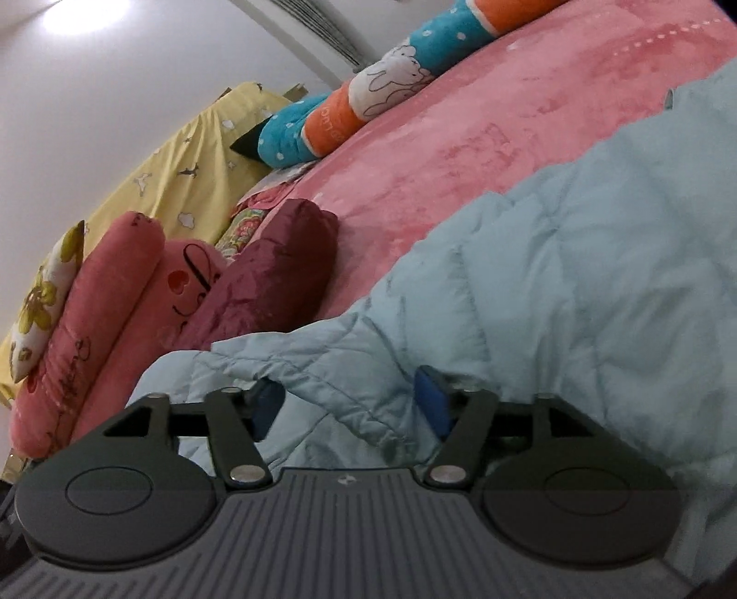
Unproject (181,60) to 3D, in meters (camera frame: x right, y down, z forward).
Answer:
(-1.016, -1.372, 1.332)

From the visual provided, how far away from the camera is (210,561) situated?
1.43 inches

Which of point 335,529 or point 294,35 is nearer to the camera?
point 335,529

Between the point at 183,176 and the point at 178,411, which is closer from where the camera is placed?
the point at 178,411

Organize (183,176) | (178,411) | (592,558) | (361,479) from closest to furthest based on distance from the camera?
(592,558), (361,479), (178,411), (183,176)

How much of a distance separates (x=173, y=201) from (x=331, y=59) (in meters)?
1.50

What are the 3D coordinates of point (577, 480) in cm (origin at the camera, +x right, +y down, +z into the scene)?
(4.0, 3.3, 5.1)

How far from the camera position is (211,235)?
45.87 inches

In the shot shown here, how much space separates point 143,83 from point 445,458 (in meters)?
1.97

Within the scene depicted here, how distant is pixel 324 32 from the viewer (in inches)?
66.25

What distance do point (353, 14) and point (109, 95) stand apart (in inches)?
58.94

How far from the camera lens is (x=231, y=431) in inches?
2.90

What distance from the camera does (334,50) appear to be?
177.4 cm

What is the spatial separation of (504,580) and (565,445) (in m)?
0.04

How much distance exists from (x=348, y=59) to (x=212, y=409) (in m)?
2.38

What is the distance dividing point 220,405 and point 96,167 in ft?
5.15

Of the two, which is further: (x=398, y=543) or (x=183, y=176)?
(x=183, y=176)

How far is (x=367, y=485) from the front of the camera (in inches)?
2.23

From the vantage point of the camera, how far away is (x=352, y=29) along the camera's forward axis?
65.48 inches

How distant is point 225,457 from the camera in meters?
0.06

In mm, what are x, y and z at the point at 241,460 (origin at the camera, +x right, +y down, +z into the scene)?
(-26, 31, 63)

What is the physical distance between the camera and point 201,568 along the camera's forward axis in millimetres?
35

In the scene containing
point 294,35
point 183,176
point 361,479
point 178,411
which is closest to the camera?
point 361,479
